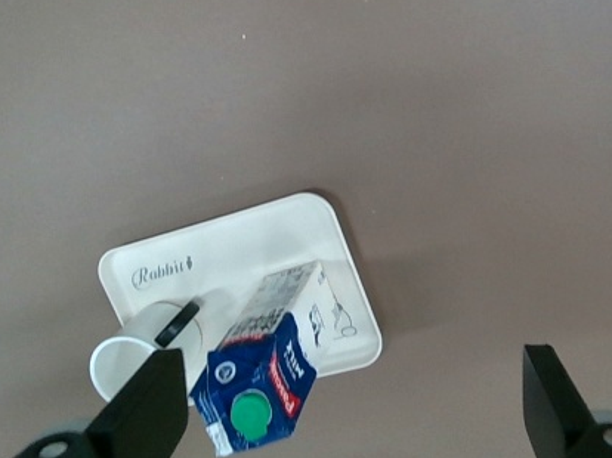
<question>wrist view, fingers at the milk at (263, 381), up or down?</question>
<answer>Nudge it down.</answer>
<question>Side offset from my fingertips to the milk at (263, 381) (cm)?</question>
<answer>9.2 cm to the left or so.</answer>
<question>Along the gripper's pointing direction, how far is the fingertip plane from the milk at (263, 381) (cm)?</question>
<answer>Roughly 28.9 cm.</answer>
